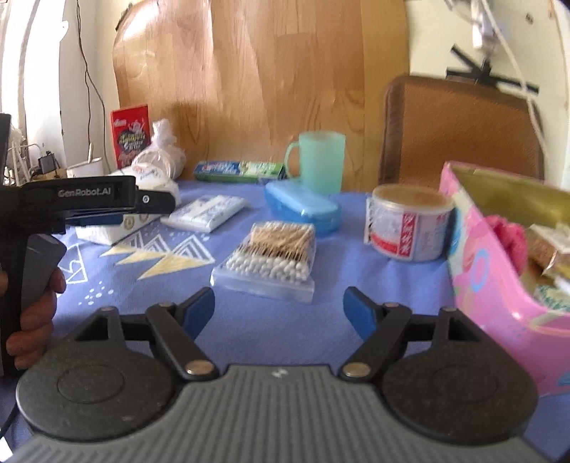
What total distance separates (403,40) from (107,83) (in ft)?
2.633

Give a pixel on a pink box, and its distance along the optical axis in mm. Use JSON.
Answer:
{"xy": [499, 278], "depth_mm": 99}

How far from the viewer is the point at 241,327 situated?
0.168 m

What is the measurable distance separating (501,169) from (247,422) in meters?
0.546

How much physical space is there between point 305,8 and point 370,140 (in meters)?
0.301

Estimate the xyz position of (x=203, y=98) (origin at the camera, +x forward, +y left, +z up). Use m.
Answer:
(0.547, 0.174, 0.300)

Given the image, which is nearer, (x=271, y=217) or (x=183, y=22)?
(x=271, y=217)

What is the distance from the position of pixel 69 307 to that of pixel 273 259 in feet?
0.619

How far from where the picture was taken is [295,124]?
1.661 feet

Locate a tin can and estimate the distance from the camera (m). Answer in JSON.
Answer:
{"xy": [410, 228], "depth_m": 0.212}

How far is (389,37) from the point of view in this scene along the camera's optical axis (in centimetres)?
36.4

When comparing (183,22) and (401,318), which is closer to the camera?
(401,318)

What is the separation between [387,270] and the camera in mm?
215

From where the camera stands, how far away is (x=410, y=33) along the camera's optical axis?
0.349m

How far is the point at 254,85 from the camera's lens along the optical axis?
19.57 inches

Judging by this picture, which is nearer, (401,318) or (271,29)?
(401,318)

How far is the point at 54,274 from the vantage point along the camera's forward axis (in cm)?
14.3

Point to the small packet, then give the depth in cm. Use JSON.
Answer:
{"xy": [208, 214], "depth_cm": 31.9}

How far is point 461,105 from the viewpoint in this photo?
351mm

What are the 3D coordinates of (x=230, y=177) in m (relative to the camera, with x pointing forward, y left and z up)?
(0.510, 0.093, 0.098)
